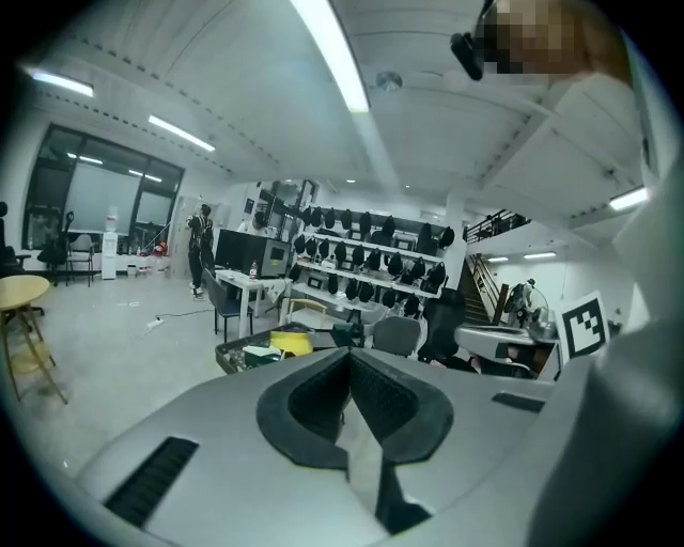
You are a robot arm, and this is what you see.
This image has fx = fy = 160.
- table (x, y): x=230, y=356
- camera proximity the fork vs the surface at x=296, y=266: Can't see any fork.
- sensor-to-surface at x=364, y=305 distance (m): 2.0
